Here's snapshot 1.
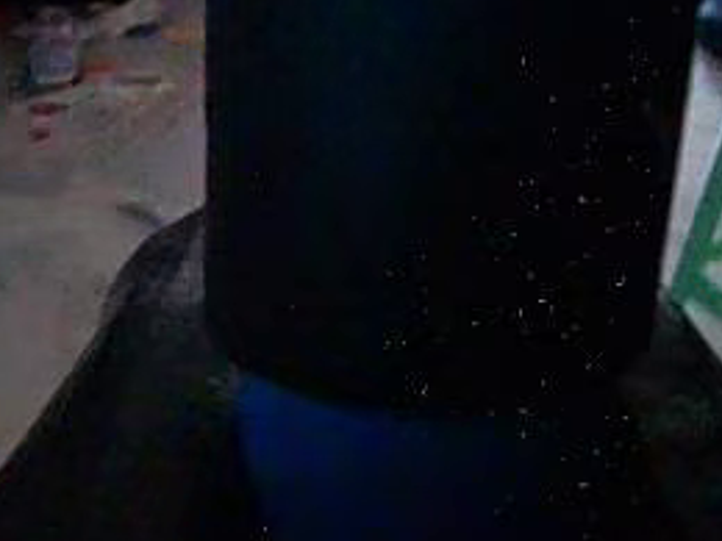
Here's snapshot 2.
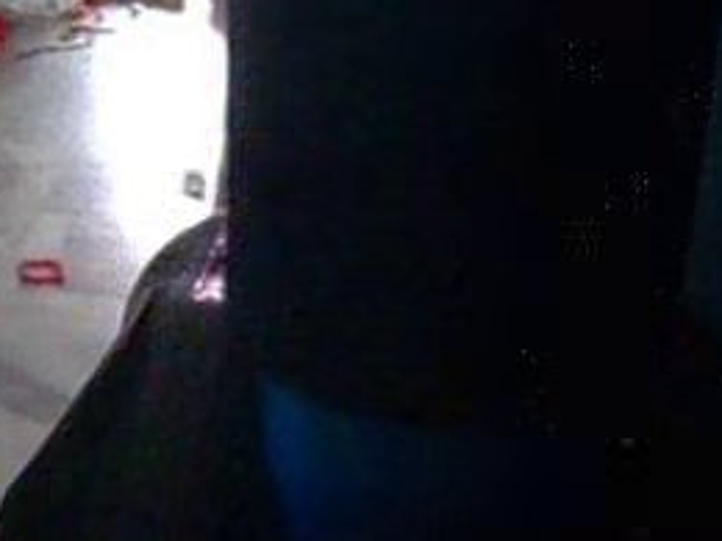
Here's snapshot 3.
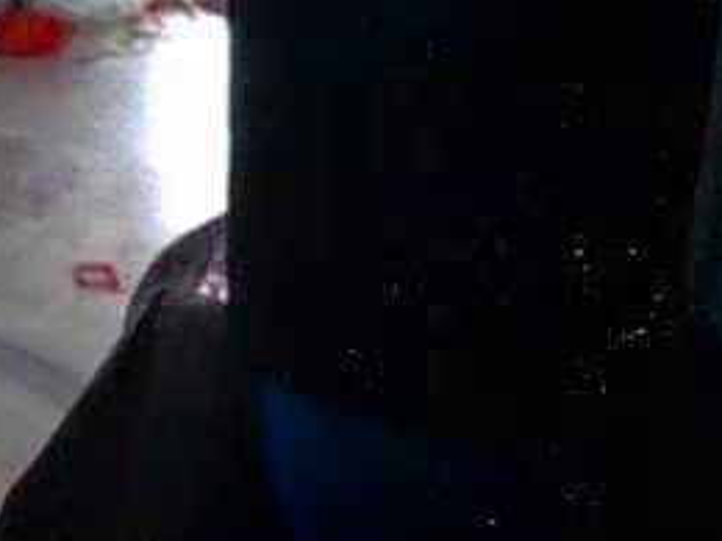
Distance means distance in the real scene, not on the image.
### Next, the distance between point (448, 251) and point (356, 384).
0.9 centimetres

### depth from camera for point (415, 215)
5.9 centimetres

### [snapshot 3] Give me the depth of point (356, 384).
6.2 centimetres

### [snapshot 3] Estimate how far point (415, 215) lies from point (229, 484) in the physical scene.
1.9 centimetres

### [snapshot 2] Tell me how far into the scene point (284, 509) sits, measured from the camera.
6.4 centimetres

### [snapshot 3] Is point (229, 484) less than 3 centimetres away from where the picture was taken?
no

